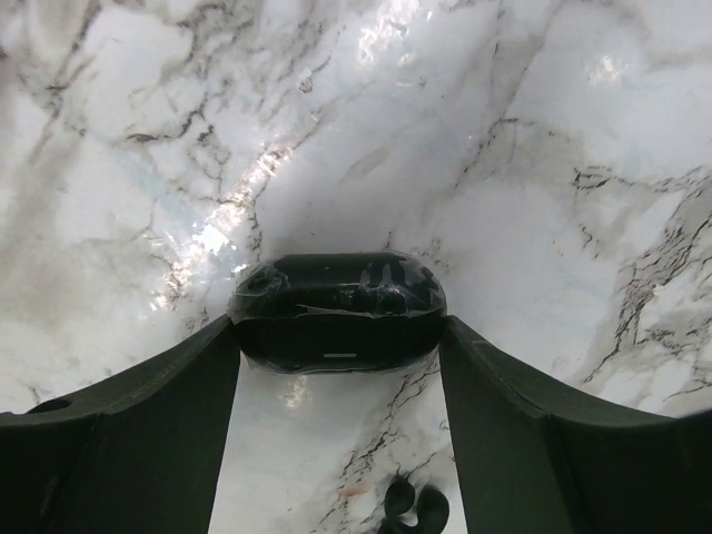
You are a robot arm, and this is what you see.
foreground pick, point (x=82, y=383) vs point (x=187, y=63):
point (x=187, y=63)
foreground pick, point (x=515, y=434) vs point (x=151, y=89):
point (x=515, y=434)
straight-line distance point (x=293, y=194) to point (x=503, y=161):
7.3 centimeters
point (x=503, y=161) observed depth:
14.8 centimeters
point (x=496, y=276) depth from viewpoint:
16.0 centimeters
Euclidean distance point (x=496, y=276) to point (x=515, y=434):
9.1 centimeters
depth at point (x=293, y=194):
15.0 centimeters
